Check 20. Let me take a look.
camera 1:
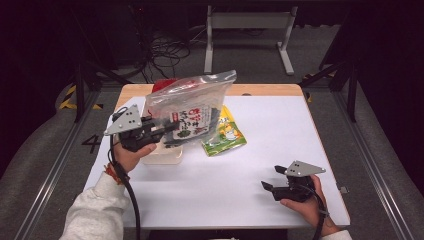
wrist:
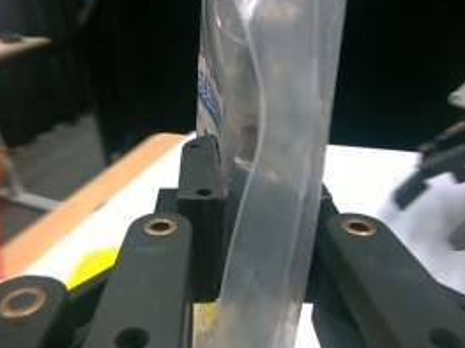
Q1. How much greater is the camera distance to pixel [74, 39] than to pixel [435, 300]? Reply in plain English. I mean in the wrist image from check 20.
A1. Around 1.38 m deeper.

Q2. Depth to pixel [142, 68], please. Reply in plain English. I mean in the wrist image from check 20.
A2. That's 1.39 m.

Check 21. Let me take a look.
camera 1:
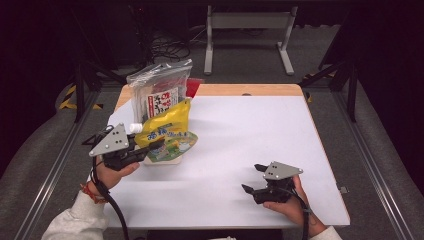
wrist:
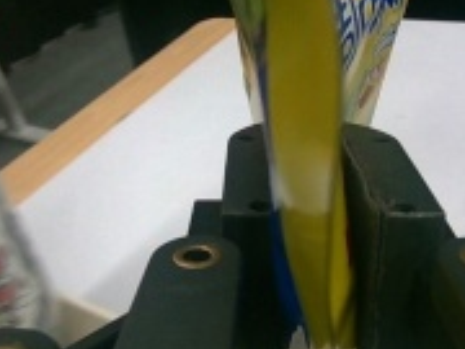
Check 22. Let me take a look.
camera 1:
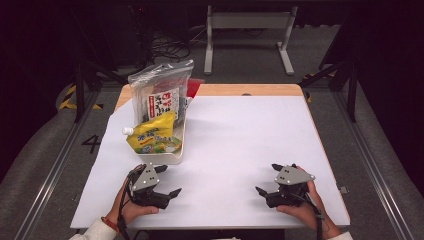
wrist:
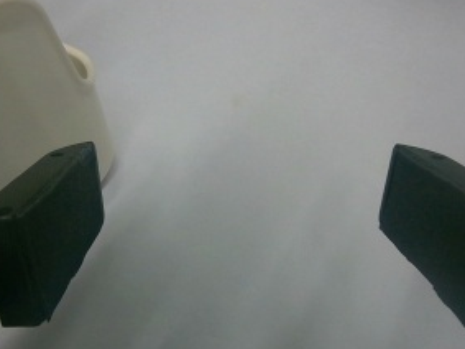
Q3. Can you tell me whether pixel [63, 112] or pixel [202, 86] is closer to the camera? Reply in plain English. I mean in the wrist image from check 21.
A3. pixel [202, 86]

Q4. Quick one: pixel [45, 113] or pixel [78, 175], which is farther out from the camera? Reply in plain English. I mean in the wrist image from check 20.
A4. My answer is pixel [45, 113].

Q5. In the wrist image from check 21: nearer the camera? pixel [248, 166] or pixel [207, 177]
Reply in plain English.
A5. It's pixel [248, 166].

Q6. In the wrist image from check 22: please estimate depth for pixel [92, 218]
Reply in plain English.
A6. Maybe 0.09 m.

